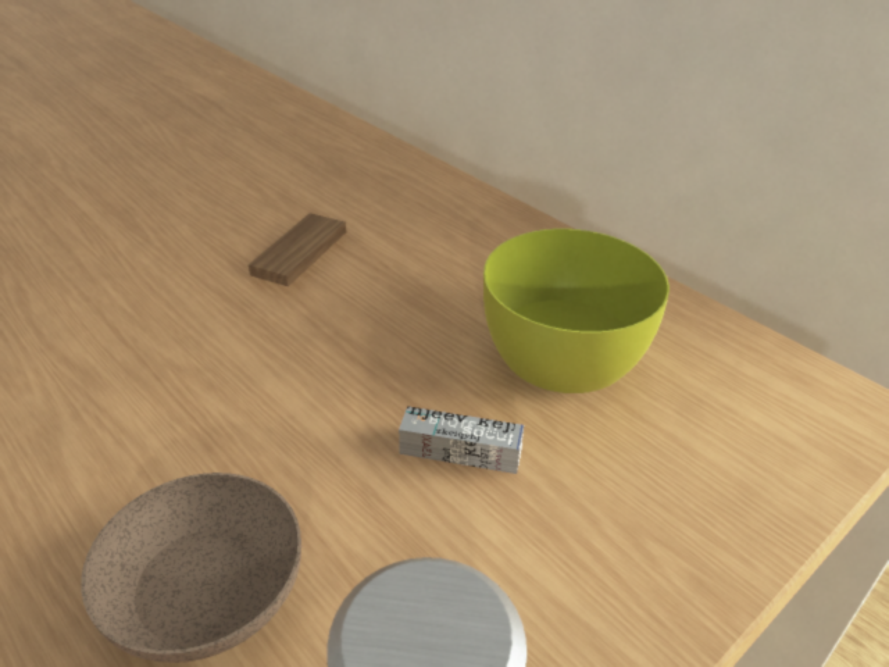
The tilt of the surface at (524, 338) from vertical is 4°.
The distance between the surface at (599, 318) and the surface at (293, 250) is 23 cm.
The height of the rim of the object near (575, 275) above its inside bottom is 5 cm.
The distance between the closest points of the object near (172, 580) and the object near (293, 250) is 20 cm.
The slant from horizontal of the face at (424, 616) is 0°.
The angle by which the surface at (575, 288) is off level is 69°.
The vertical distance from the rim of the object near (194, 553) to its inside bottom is 2 cm.
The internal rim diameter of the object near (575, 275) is 11 cm.
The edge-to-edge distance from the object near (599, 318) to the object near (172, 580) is 16 cm.
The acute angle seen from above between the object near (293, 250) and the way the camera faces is 23°.
